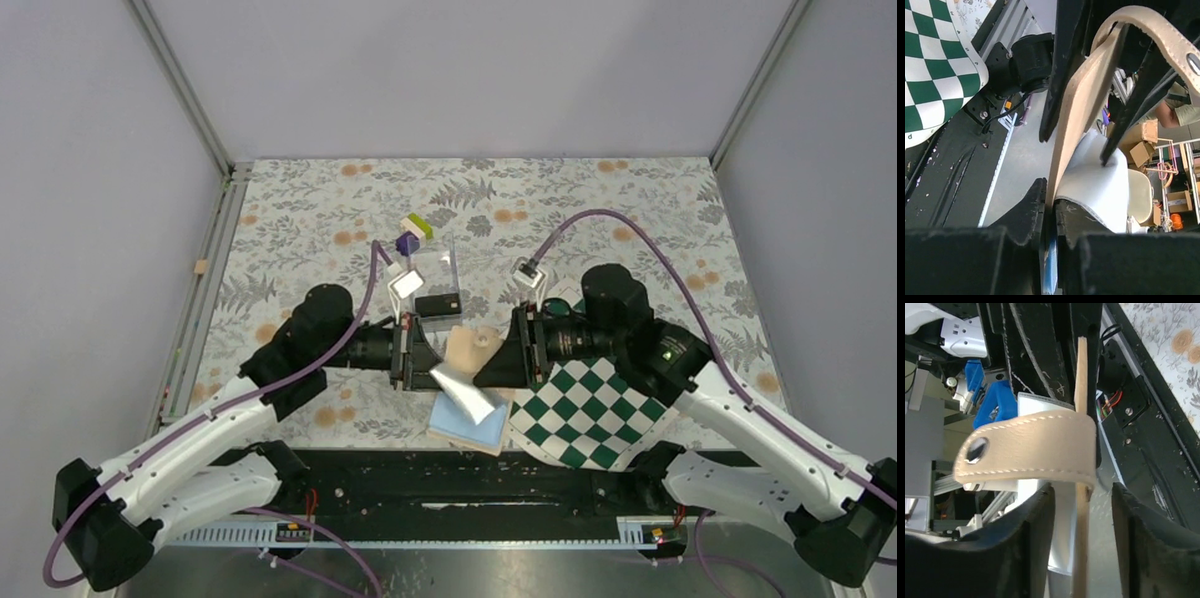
The strap seen at (1027, 453), relative to the gripper: left side or right side?
Answer: left
